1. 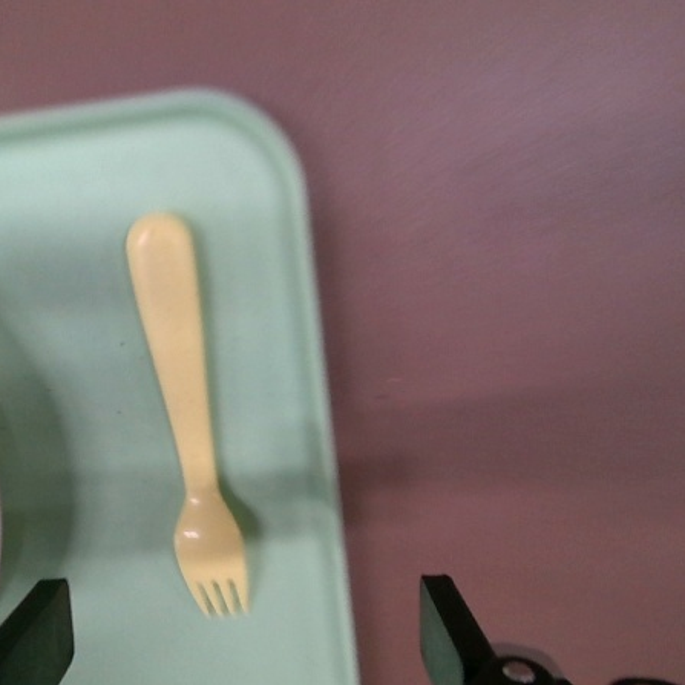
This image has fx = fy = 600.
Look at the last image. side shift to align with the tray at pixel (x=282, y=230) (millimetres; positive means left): -10
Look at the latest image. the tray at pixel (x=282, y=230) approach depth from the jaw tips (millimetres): 52
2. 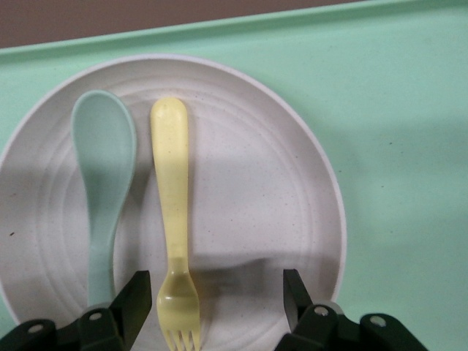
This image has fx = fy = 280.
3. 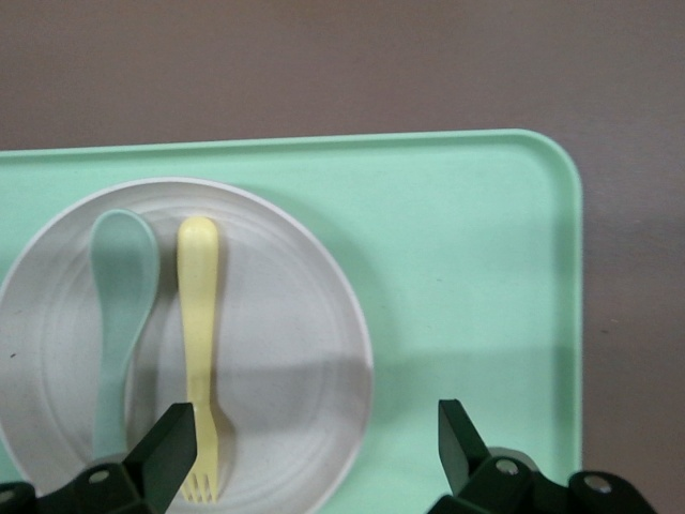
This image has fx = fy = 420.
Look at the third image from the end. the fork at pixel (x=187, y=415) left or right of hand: left
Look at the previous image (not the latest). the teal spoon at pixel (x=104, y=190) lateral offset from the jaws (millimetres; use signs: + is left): 64
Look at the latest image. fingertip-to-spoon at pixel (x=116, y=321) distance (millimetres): 125
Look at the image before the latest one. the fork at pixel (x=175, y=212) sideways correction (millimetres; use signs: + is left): 25
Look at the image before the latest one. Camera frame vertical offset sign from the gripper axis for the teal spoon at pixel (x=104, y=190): up
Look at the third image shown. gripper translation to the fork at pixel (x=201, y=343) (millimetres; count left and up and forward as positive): [65, 8, 57]
